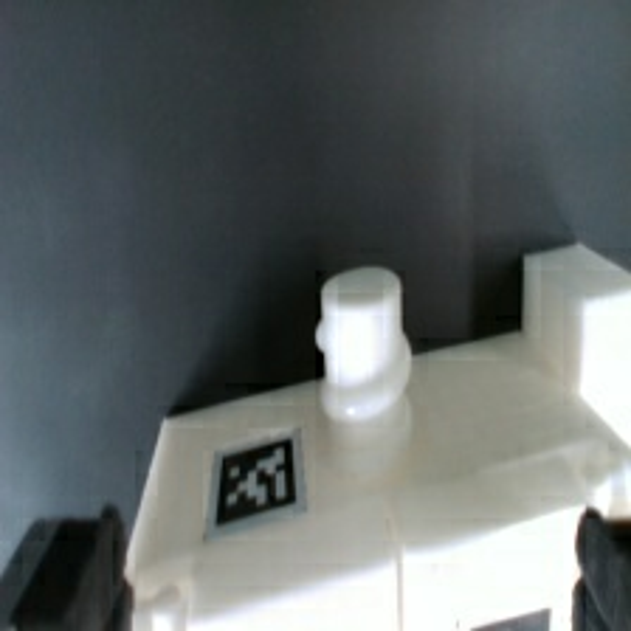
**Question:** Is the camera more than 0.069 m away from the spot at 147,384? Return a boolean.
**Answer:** True

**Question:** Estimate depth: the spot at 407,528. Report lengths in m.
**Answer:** 0.099 m.

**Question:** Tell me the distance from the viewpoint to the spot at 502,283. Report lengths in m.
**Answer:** 0.151 m.

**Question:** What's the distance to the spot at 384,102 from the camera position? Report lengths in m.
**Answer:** 0.136 m.

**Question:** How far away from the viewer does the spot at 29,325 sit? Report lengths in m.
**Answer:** 0.133 m.

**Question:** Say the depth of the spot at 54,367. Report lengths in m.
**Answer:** 0.136 m.

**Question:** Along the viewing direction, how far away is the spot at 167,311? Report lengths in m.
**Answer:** 0.138 m.

